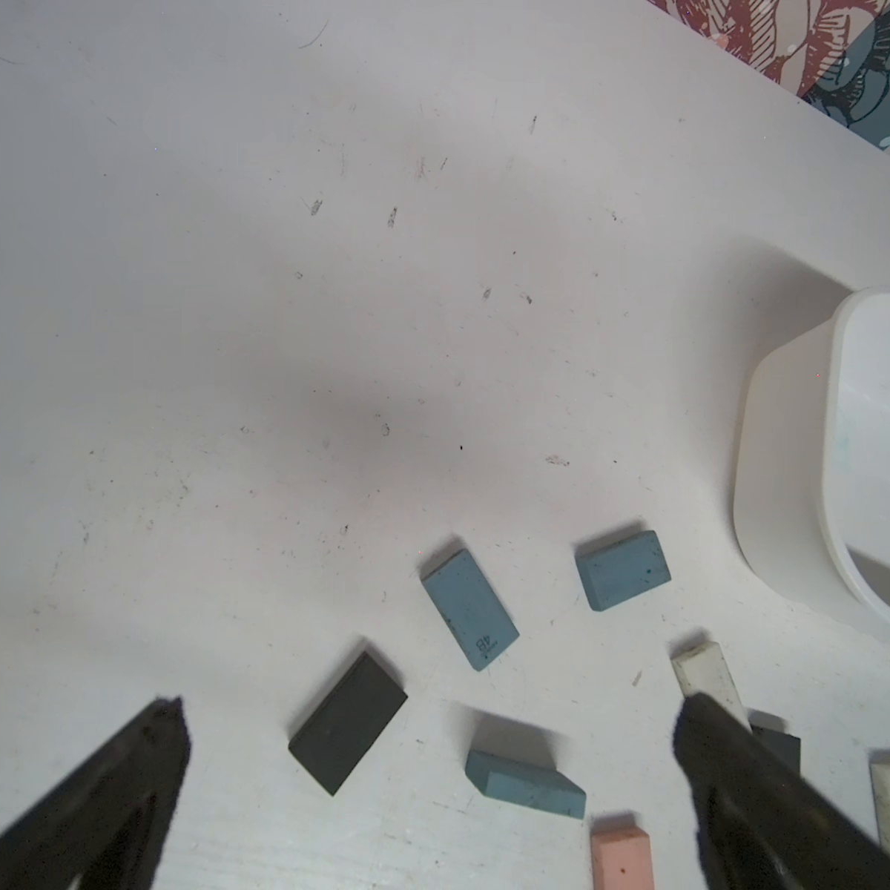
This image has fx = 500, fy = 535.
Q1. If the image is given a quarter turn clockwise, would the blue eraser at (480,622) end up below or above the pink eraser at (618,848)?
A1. above

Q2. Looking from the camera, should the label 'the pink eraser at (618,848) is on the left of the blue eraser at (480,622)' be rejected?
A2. yes

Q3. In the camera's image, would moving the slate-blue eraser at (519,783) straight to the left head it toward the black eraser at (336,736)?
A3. yes

